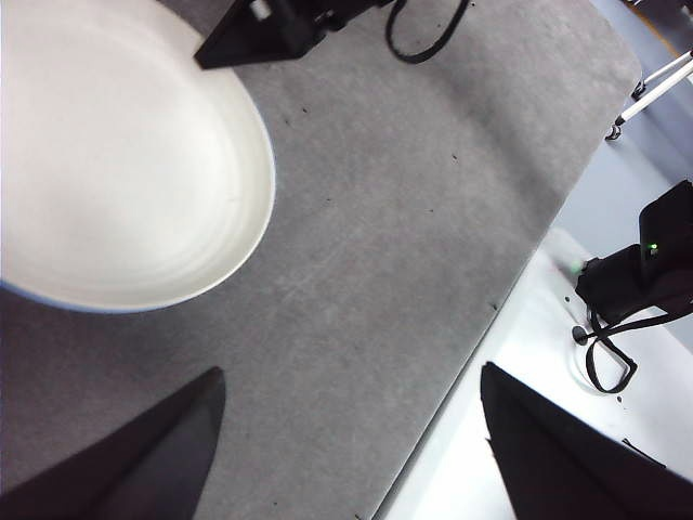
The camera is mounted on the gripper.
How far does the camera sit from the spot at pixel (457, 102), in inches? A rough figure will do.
21
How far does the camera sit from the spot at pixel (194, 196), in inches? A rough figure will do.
13
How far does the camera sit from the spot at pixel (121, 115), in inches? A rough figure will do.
12
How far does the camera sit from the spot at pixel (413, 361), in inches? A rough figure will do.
15
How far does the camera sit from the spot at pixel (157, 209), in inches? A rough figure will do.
12
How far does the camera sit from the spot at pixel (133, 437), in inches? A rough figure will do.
3
